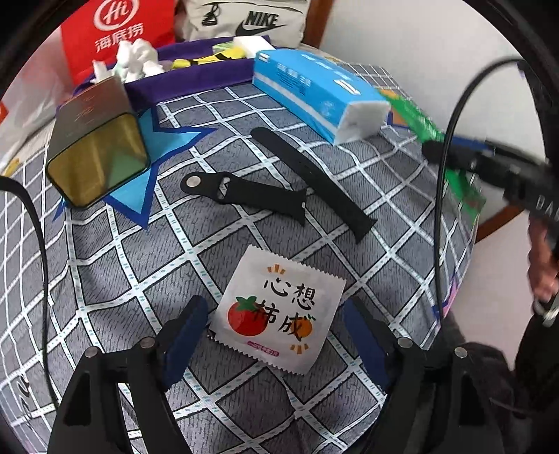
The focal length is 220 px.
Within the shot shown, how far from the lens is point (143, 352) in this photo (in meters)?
0.060

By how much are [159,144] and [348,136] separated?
18.5cm

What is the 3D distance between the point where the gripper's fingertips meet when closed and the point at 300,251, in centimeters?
3.5

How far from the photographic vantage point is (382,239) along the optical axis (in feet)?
0.518

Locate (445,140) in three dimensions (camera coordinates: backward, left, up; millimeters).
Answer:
(-95, -111, 67)

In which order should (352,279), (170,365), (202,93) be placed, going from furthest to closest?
(202,93) > (352,279) > (170,365)

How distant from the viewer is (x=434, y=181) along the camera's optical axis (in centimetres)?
19.1

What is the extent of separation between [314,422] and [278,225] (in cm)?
12.9

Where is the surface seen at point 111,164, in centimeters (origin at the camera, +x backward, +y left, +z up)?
(-11.9, 12.4, 5.9)

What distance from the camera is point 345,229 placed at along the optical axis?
6.10 inches

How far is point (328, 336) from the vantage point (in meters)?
0.119

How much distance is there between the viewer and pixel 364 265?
14.6 cm

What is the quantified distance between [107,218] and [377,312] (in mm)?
207

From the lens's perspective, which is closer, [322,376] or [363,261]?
[322,376]

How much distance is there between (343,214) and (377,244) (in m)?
0.036

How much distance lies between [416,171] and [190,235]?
0.238 m

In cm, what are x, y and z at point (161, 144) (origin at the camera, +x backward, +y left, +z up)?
(-16.2, 10.4, 9.0)

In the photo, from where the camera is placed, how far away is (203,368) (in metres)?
0.096

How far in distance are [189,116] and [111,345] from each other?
0.210 m

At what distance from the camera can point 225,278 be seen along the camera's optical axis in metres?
0.124

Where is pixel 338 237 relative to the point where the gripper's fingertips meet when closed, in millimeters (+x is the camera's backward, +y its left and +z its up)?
(-20, -45, 38)

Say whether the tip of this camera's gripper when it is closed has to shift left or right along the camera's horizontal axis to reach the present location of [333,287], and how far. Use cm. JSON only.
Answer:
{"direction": "right", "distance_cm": 3.5}

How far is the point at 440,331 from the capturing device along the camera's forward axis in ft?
0.426

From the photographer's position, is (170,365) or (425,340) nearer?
(170,365)

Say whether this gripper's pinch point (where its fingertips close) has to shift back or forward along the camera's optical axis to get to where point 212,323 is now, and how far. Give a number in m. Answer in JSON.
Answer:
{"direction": "back", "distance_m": 0.019}

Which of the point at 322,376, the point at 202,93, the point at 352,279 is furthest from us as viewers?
the point at 202,93

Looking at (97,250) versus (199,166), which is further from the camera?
(199,166)
